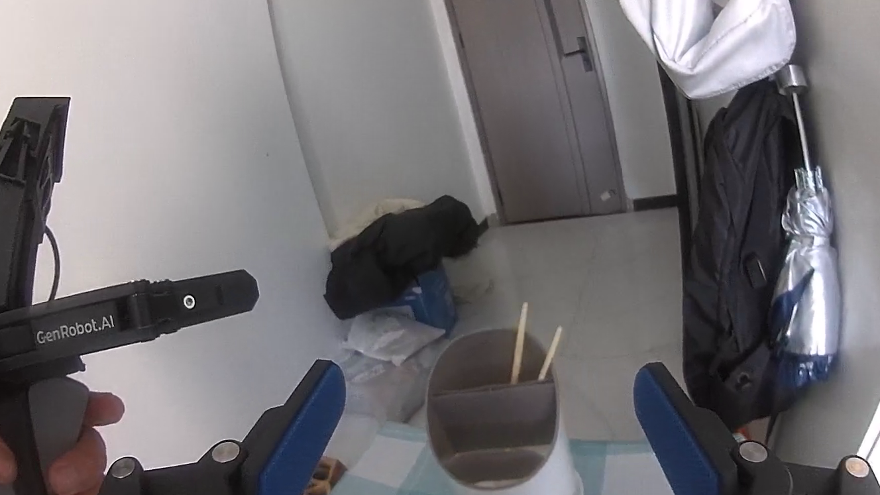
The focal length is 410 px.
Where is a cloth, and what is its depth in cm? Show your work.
Location: (405, 246)
Opposite edges: (375, 221), (414, 280)
Size in pixels = √((414 - 375)² + (280 - 221)²) = 71 px
Actual size ≈ 22.6 cm
Depth = focal length × actual size / size in pixels = 410 × 22.6 / 71 = 130.5 cm
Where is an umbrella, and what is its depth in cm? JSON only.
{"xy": [806, 306], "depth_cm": 31.6}
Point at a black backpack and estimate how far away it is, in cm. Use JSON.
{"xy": [751, 141], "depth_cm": 36.6}
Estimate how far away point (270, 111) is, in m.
1.125
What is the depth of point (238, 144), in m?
1.016
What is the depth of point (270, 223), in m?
1.126
